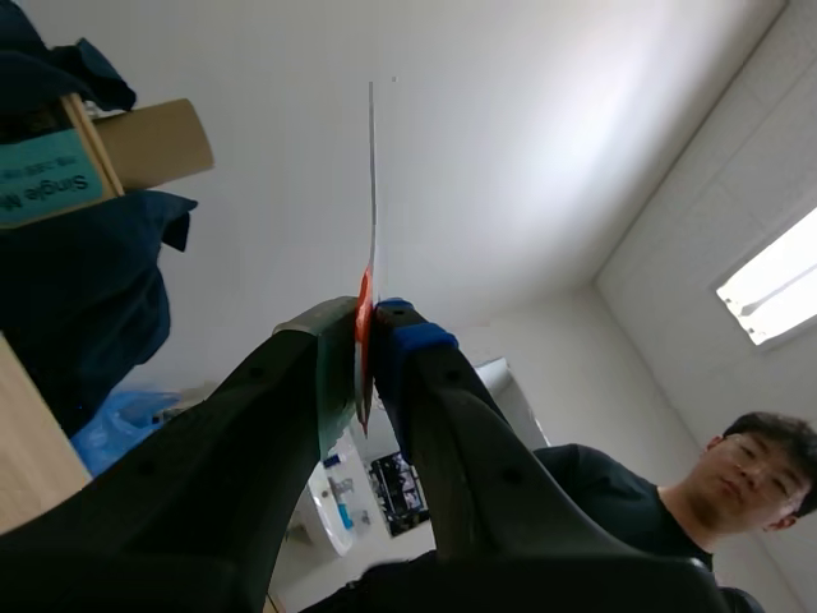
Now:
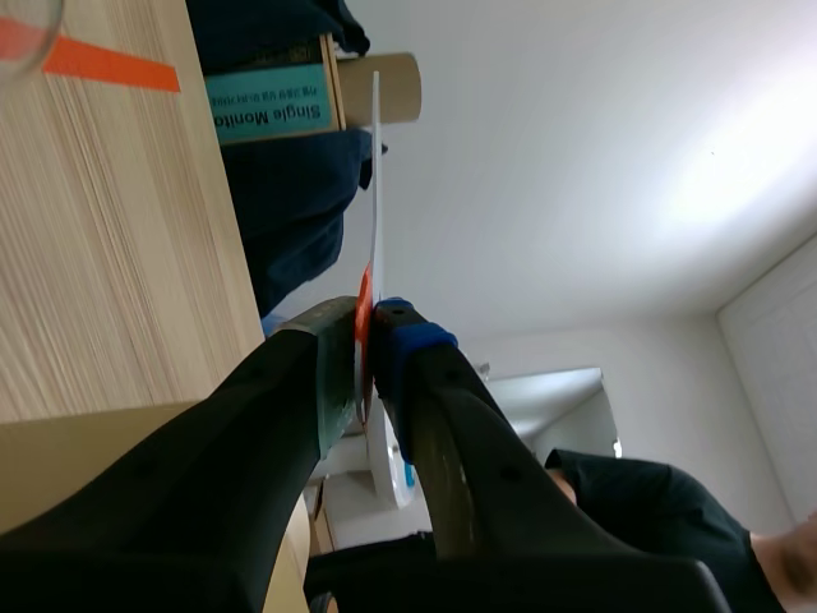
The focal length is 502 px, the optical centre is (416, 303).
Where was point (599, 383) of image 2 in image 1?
[508, 373]
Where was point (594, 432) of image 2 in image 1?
[514, 420]
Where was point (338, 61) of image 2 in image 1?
[96, 122]
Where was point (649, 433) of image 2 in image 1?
[562, 408]
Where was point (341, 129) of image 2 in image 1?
[118, 195]
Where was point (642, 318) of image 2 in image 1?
[530, 301]
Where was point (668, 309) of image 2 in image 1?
[550, 287]
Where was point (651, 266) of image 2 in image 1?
[523, 252]
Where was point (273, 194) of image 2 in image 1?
[50, 285]
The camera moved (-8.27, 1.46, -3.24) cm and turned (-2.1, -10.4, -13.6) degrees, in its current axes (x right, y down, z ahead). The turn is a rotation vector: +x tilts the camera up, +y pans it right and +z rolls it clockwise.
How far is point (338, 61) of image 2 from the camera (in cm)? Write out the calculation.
Same point in image 1: (96, 122)
Lens distortion: small
Without the rotation = (96, 122) rotated by (2.1, 10.4, 13.6) degrees = (256, 62)
Parallax in x = 256 − 338 = -82 px
Pixels from centre = 256 − 416 = -160 px
Depth = (focal length × move right − pixels from centre × move ahead) ÷ parallax = (502 × (-8.27) − (-160) × (-3.24)) ÷ (-82) = (-4151.54 − 518.4) ÷ (-82) = -4669.94 ÷ (-82) = 57.0 cm
